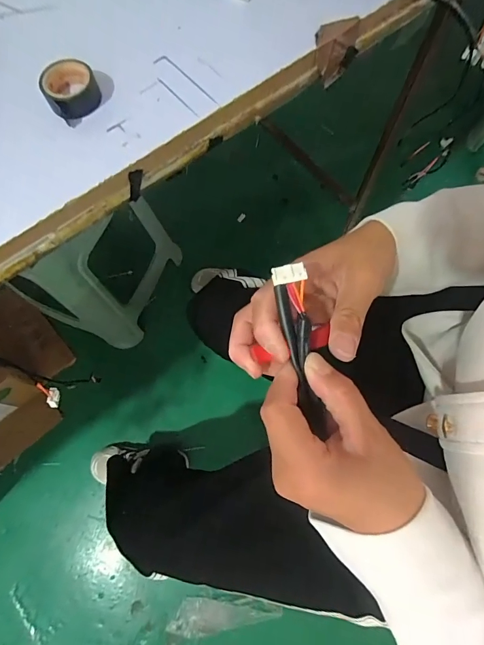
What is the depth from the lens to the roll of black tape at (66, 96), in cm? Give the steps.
Edges: (53, 62), (88, 115)
Actual size across the view ~ 5.1 cm
Size in the image = sqrt((88 - 53)**2 + (115 - 62)**2) = 64 px
Focal length ~ 370 px
Distance = focal length * actual size / size in the image = 370 * 5.1 / 64 = 29.5 cm
